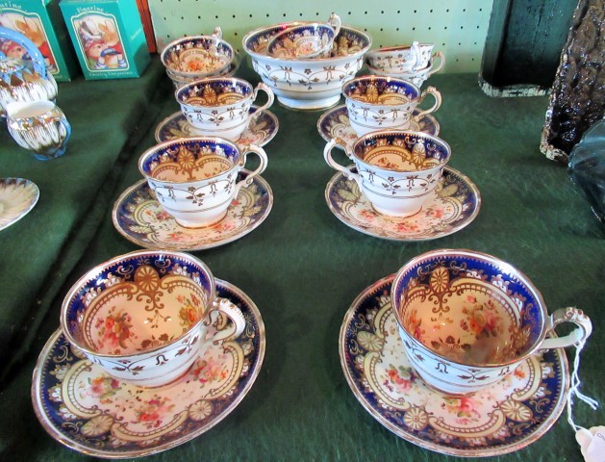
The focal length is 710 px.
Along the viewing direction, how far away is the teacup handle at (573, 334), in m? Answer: 0.391 meters.
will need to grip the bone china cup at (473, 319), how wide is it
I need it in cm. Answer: 8.9 centimeters.
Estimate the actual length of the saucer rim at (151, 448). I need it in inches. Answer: 5.4 inches.
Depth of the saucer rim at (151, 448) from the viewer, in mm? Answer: 394 millimeters.
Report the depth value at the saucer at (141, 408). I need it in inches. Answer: 16.7 inches.
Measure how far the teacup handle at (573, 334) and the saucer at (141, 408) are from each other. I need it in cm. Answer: 25.1 centimeters.
